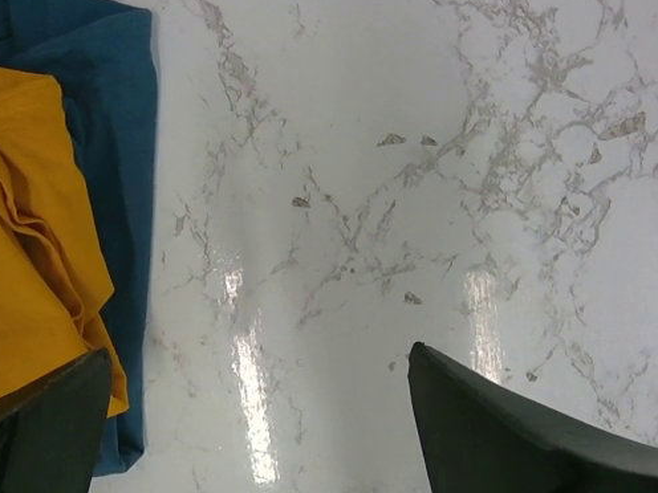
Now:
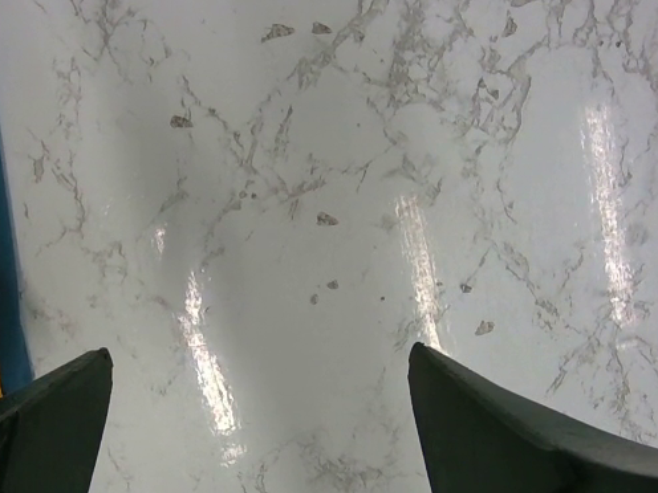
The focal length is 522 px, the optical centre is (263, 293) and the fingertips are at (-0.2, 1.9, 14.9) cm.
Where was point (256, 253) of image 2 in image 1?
[347, 319]
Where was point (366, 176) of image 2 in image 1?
[452, 267]
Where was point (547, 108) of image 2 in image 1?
[623, 228]
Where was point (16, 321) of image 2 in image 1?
[139, 346]
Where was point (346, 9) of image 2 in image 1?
[452, 128]
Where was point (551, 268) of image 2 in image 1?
[616, 371]
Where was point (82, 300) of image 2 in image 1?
[195, 337]
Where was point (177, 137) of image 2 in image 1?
[295, 214]
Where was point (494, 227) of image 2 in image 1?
[563, 326]
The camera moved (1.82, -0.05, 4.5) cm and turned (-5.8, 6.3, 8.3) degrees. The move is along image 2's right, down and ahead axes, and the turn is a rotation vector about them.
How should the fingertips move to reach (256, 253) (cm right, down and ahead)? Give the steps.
Same point in image 1: (347, 319)
Lens distortion: small
Corrected for the turn = (347, 319) rotated by (5.8, -6.3, -8.3) degrees = (288, 258)
Parallax in x = 288 - 256 = 32 px
Pixels from centre = 288 - 263 = 25 px
Depth = (focal length * move right - pixels from centre * move ahead) / parallax = (522 * 1.82 - 25 * 4.5) / 32 = (950.04 - 112.5) / 32 = 837.54 / 32 = 26.2 cm
Right of the camera = (x - centre x) * depth / focal length = (256 - 263) * 26.2 / 522 = -0.4 cm
Down from the camera = (y - centre y) * depth / focal length = (253 - 293) * 26.2 / 522 = -2.0 cm
From the fingertips = (right, down, depth) - fingertips = (-0.4, -2.0, 26.2) - (-0.2, 1.9, 14.9) = (-0.2, -3.9, 11.3) cm
Between the fingers? no
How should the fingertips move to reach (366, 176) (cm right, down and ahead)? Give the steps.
Same point in image 1: (452, 267)
Lens distortion: small
Corrected for the turn = (452, 267) rotated by (5.8, -6.3, -8.3) degrees = (382, 193)
Parallax in y = 193 - 176 = 17 px
Pixels from centre = 193 - 293 = -100 px
Depth = (focal length * move down - pixels from centre * move ahead) / parallax = (522 * (-0.05) - (-100) * 4.5) / 17 = (-26.1 - (-450)) / 17 = 423.9 / 17 = 24.9 cm
Right of the camera = (x - centre x) * depth / focal length = (366 - 263) * 24.9 / 522 = 4.9 cm
Down from the camera = (y - centre y) * depth / focal length = (176 - 293) * 24.9 / 522 = -5.6 cm
From the fingertips = (right, down, depth) - fingertips = (4.9, -5.6, 24.9) - (-0.2, 1.9, 14.9) = (5.1, -7.5, 10.0) cm
Between the fingers? no
